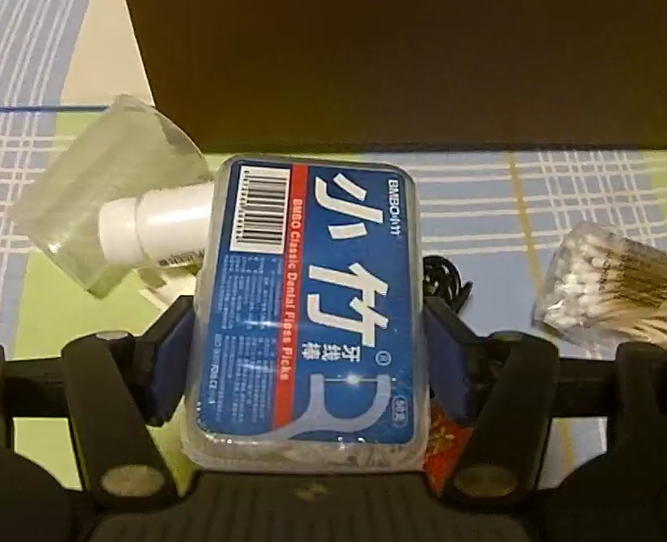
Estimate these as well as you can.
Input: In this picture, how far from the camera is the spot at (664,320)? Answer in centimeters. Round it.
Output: 22 centimeters from the camera.
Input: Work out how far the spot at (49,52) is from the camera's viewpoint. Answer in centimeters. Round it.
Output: The camera is 27 centimeters from the spot at (49,52).
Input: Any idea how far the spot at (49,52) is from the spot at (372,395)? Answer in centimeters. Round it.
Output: 25 centimeters or so.
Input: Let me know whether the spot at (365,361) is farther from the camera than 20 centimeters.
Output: no
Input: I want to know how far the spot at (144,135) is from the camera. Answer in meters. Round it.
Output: It's 0.23 meters away.
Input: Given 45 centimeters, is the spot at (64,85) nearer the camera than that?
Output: yes
